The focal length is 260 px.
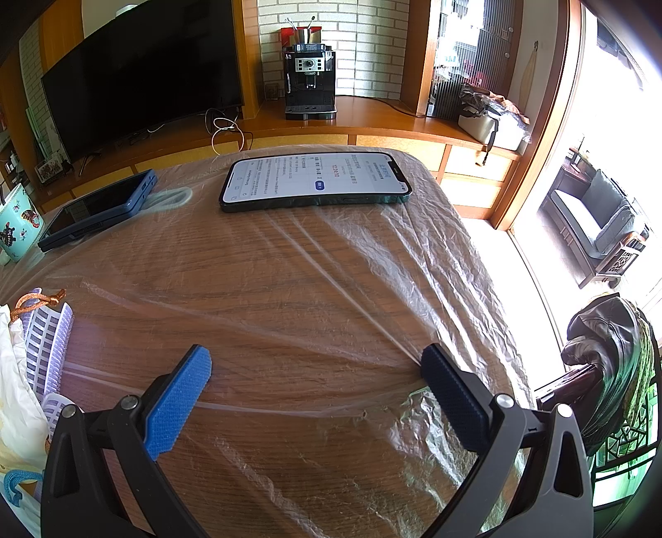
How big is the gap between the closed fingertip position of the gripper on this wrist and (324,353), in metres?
0.015

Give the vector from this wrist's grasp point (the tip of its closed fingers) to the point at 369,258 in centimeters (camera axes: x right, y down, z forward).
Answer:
(2.9, -4.8, 1.7)

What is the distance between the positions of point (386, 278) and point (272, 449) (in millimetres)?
104

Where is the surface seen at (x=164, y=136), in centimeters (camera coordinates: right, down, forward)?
(-78.0, -72.3, 97.5)

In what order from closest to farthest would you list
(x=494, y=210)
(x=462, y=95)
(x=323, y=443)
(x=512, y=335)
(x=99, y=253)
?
1. (x=323, y=443)
2. (x=512, y=335)
3. (x=99, y=253)
4. (x=462, y=95)
5. (x=494, y=210)

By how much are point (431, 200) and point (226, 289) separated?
16.2cm

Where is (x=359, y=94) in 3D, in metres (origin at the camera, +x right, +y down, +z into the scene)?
(0.245, -1.095, 1.213)

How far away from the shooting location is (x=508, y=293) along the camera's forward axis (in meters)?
1.040

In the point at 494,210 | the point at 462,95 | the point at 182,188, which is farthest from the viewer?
the point at 494,210

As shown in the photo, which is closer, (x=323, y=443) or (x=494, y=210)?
(x=323, y=443)

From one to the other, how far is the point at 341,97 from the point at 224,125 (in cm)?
72.0

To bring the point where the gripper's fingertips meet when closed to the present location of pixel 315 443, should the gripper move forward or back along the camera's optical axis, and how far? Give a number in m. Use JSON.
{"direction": "back", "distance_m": 0.039}

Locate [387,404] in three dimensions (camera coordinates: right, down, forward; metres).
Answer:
(0.030, 0.055, 0.099)

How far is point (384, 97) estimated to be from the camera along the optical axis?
47.88 inches

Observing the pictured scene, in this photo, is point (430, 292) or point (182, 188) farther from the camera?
point (182, 188)

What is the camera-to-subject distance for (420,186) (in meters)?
0.192

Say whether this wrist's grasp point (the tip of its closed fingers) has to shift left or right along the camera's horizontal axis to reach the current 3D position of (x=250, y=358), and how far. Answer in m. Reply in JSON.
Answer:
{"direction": "left", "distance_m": 0.033}

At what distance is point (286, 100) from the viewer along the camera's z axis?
0.905 m

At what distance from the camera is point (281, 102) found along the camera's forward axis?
113.2cm

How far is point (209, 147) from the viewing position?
90.0 cm

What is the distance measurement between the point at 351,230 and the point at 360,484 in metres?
0.141

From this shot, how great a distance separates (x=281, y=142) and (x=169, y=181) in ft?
2.844

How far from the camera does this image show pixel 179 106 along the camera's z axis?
0.890 metres

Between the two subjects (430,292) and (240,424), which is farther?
(430,292)

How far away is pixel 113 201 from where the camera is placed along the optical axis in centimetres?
16.6

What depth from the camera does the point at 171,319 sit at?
0.123 m

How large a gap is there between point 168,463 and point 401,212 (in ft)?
0.675
